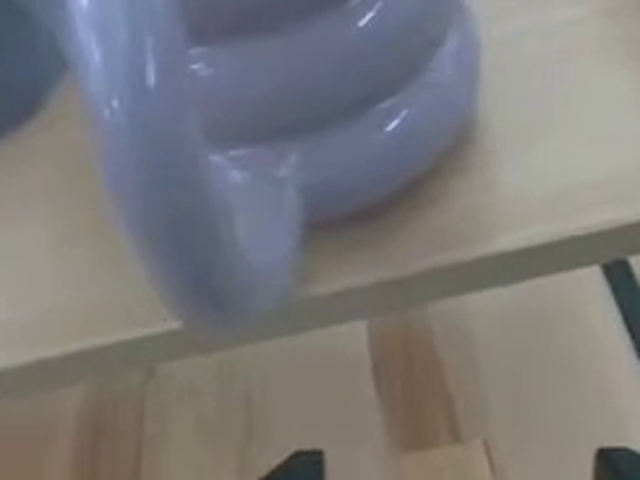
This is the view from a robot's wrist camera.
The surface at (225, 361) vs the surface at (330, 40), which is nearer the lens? surface at (330, 40)
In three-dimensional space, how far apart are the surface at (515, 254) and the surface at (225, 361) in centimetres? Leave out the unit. 20.6
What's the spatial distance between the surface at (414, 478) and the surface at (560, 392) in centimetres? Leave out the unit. 6.6
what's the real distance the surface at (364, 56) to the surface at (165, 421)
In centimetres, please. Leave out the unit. 22.7
